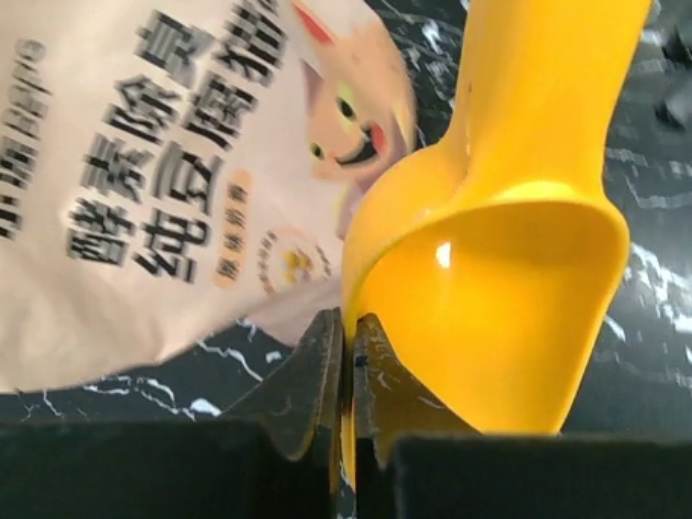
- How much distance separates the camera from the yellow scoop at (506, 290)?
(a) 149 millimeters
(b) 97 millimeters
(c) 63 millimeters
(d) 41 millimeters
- (a) 149 millimeters
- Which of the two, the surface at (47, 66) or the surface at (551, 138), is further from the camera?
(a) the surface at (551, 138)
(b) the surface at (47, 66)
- (b) the surface at (47, 66)
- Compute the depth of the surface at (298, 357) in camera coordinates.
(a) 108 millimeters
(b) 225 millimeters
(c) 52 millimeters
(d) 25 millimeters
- (a) 108 millimeters
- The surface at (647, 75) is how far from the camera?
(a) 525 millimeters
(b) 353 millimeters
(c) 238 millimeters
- (b) 353 millimeters
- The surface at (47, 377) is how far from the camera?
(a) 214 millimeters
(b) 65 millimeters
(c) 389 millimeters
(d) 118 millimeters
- (a) 214 millimeters
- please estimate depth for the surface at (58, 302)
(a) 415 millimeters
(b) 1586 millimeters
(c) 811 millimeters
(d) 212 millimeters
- (d) 212 millimeters
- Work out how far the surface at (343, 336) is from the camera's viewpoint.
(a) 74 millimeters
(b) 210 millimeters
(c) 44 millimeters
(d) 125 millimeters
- (d) 125 millimeters
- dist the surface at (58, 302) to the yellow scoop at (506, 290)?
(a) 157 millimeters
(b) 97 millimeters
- (a) 157 millimeters
